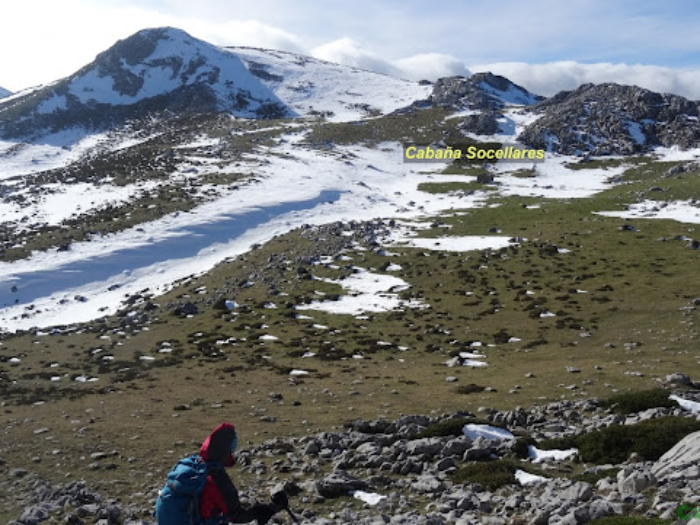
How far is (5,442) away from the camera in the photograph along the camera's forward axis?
2310 centimetres

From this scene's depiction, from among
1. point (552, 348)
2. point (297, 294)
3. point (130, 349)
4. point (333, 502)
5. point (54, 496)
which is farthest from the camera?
point (297, 294)

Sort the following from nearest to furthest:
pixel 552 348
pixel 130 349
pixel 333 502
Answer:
pixel 333 502 < pixel 552 348 < pixel 130 349

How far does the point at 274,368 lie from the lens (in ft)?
120

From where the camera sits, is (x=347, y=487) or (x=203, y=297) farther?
(x=203, y=297)

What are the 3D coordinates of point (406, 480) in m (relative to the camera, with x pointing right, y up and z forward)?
(1.59, -6.12, 15.02)

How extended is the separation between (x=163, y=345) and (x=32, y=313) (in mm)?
23993

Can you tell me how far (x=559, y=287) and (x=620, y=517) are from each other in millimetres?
44668

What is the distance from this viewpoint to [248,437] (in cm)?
2213

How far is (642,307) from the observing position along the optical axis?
138 feet

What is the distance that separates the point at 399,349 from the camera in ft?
130

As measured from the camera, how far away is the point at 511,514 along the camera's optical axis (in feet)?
39.0

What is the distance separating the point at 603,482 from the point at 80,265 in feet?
232

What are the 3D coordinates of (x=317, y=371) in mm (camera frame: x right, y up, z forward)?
(-2090, -7153, 35184)

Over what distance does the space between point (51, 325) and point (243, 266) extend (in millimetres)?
21955

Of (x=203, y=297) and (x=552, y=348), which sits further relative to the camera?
(x=203, y=297)

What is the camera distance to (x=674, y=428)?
48.3 ft

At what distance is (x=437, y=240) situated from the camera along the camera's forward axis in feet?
244

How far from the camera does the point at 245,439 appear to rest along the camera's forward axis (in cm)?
2168

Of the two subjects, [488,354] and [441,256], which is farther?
[441,256]

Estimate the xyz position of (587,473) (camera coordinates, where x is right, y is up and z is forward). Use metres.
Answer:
(6.08, -5.41, 13.69)

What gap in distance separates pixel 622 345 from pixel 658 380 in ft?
32.0

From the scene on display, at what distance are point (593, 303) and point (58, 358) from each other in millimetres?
43664
